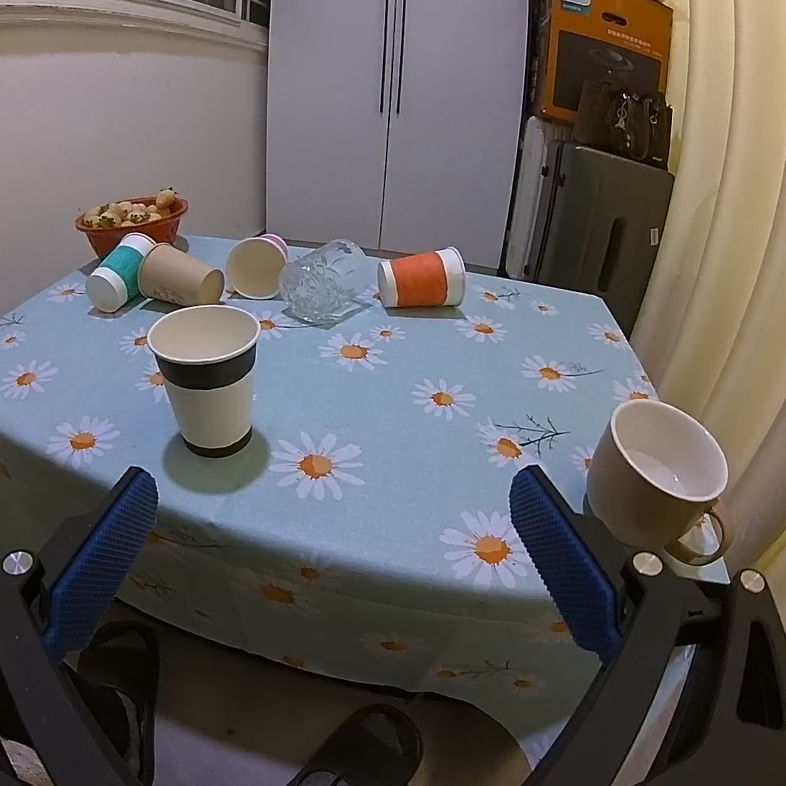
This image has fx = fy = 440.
Q: Scanning the photo from top to bottom, do you reach the beige mug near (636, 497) before the brown paper cup near (174, 277)?
A: no
Q: Which edge of the image, right or left, should be trimmed inward to remove the brown paper cup near (174, 277) while keeping the orange cup near (425, 280)?
A: left
Q: If arms enter from the left and right edges of the photo and the nearer arm always does the grasp, should the left arm take the beige mug?
A: no
Q: If you trim the photo inward from its right edge, which gets cut off first, the orange cup near (425, 280) or the beige mug?
A: the beige mug
Q: If you index the photo as a matrix with rows counted from the top, does the beige mug sit in an earlier row than the brown paper cup near (174, 277)?
A: no
